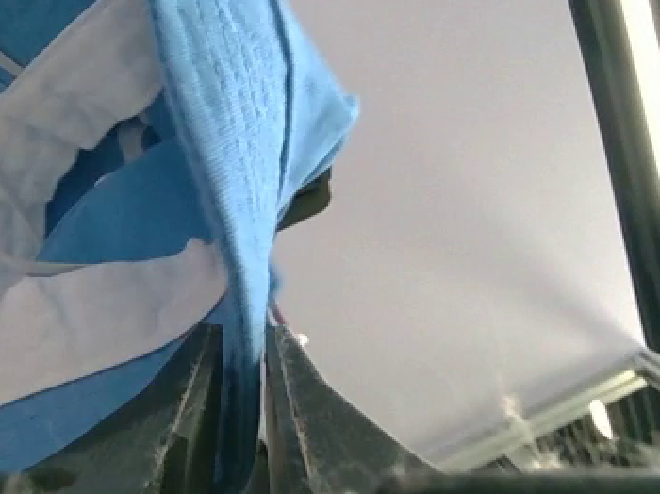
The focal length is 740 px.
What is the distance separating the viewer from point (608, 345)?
1088mm

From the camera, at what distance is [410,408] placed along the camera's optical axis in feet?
3.363

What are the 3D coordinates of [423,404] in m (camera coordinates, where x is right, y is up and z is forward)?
(0.127, -0.217, 1.029)

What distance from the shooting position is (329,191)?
0.461 metres

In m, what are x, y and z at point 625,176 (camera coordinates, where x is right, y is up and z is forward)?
(1.214, 0.293, 3.154)

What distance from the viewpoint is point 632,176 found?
3.103 m

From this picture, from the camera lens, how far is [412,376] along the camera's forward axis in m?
1.010

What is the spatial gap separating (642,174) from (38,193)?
3145 mm

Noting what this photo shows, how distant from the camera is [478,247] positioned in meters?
0.983

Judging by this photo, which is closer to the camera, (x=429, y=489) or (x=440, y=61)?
(x=429, y=489)

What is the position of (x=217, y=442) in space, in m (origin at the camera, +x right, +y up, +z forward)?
(-0.018, -0.032, 0.119)

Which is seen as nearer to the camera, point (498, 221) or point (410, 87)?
point (410, 87)

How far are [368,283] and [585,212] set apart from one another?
1.025 ft

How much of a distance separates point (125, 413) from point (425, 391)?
3.139ft

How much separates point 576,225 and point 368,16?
402 millimetres

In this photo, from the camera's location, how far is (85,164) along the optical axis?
210mm

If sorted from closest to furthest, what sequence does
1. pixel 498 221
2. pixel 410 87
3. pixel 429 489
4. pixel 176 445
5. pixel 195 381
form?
pixel 429 489
pixel 176 445
pixel 195 381
pixel 410 87
pixel 498 221

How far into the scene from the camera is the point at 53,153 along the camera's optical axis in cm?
20.6

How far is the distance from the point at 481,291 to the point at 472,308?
0.026m

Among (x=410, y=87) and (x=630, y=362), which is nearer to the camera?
(x=410, y=87)

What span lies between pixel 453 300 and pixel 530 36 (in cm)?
34.7

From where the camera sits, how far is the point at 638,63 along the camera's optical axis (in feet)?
9.056

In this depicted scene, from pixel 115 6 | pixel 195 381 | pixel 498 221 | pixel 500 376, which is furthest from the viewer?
pixel 500 376
